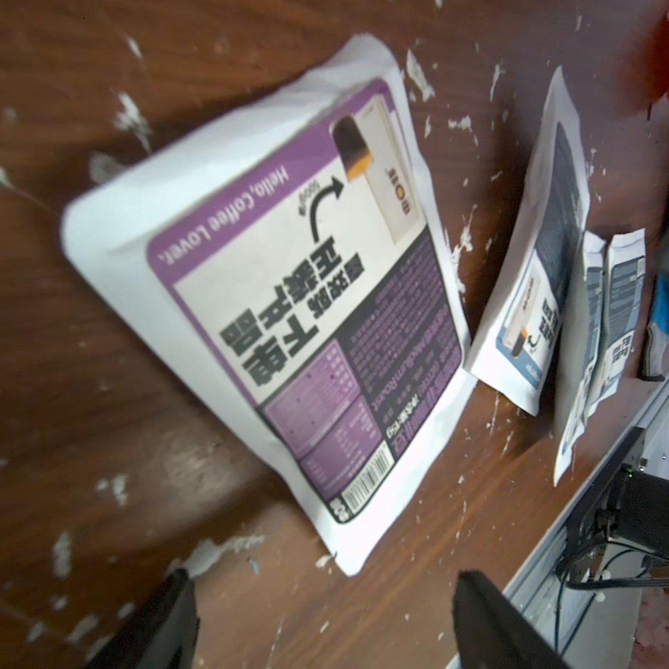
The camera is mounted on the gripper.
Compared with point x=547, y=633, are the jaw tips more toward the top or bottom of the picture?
Top.
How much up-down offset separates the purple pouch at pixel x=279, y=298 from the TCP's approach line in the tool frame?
Up by 6.0 centimeters.
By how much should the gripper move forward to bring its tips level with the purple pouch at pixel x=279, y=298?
2.4 centimeters.
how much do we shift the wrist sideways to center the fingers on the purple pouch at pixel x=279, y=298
Left by 1.0 centimeters.
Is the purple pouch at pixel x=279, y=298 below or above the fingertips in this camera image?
Above.
